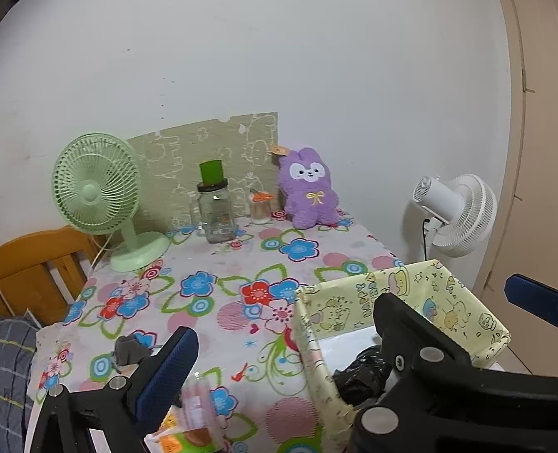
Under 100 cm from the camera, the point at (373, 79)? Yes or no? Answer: Yes
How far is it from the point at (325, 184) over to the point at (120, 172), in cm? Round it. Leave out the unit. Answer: 47
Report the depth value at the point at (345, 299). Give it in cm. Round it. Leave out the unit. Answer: 28
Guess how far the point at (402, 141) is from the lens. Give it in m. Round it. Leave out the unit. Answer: 0.74
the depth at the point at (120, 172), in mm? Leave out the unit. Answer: 414
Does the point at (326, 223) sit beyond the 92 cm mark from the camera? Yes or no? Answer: No
